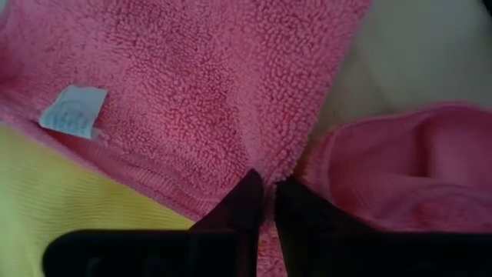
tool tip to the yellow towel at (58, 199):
118 mm
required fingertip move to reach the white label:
left by 93 mm, then up by 27 mm, then forward by 14 mm
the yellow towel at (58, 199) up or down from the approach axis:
down
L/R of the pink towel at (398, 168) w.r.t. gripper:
right
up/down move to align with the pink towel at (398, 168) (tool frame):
up by 7 mm
